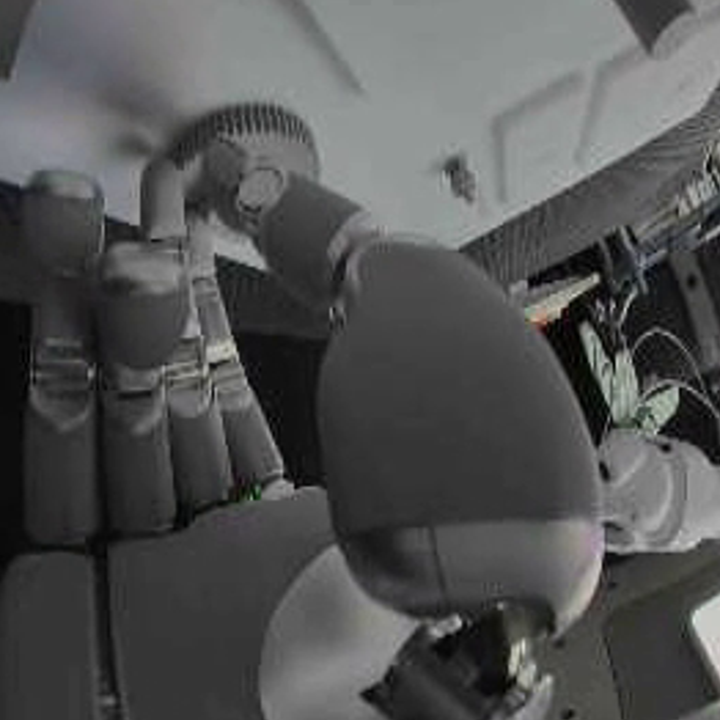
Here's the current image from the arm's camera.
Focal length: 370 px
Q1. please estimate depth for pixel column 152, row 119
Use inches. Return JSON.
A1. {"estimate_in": 3.7}

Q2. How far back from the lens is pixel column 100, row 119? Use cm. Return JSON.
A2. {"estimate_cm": 8.5}

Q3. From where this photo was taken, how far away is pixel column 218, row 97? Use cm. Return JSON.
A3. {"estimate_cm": 9.9}

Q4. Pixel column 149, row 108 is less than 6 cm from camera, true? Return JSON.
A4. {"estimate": false}

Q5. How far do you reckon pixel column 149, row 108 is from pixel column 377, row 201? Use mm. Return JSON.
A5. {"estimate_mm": 135}

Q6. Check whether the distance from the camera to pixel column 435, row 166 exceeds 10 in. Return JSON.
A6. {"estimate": false}

